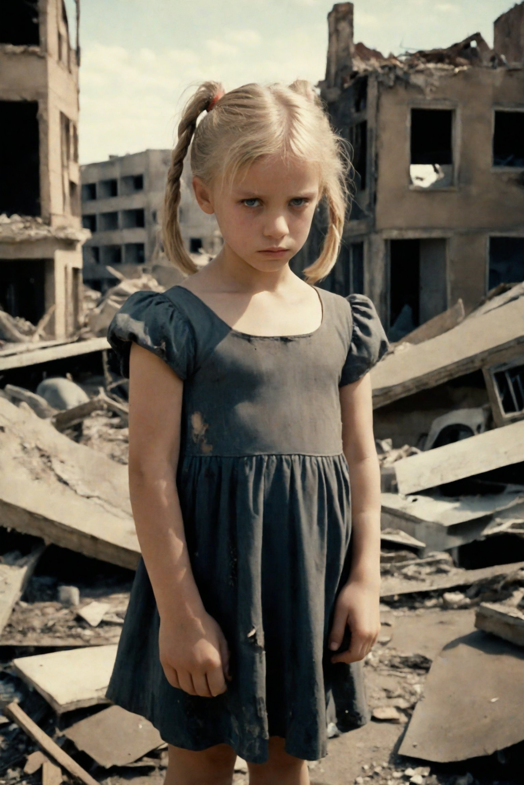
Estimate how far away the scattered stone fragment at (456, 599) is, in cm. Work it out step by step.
Endpoints: (442, 601), (470, 599)
Physical size ≈ 17.2 cm
Size in pixels = √((470 − 442)² + (601 − 599)²) = 28 px
Focal length ≈ 700 px
Distance = focal length × physical size / size in pixels = 700 × 17.2 / 28 = 430.0 cm
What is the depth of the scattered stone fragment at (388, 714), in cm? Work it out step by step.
Endpoints: (371, 712), (402, 715)
Physical size ≈ 13.8 cm
Size in pixels = √((402 − 371)² + (715 − 712)²) = 31 px
Distance = focal length × physical size / size in pixels = 700 × 13.8 / 31 = 311.6 cm
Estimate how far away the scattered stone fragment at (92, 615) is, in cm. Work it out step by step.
Endpoints: (107, 603), (90, 625)
Physical size ≈ 15.9 cm
Size in pixels = √((107 − 90)² + (625 − 603)²) = 28 px
Distance = focal length × physical size / size in pixels = 700 × 15.9 / 28 = 397.5 cm
